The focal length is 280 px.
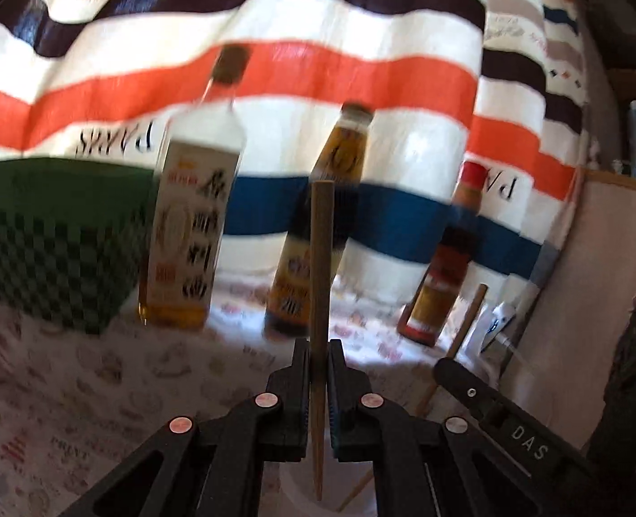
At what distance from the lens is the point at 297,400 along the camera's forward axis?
0.08 metres

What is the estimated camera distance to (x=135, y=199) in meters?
0.20

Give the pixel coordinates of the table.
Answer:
(68, 402)

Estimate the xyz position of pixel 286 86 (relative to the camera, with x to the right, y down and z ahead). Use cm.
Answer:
(-2.8, -16.1, 22.0)

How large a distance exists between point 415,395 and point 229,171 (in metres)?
0.33

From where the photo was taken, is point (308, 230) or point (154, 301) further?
point (308, 230)

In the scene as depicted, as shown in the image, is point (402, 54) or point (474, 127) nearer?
point (402, 54)

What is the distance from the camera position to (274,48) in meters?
0.20

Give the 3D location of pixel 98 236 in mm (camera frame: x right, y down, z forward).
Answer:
(-154, -18, 149)

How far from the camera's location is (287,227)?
0.28 metres

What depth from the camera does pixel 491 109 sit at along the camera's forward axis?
287mm

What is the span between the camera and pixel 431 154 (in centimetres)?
21.9

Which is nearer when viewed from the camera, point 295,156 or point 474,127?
point 295,156

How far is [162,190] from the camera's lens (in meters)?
0.18

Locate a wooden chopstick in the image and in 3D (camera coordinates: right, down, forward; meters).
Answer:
(321, 263), at (0.001, 0.002, 0.091)

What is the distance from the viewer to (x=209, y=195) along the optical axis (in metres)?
0.20

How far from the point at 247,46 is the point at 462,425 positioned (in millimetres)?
302

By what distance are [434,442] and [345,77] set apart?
0.30 m

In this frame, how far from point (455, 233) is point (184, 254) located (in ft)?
1.00
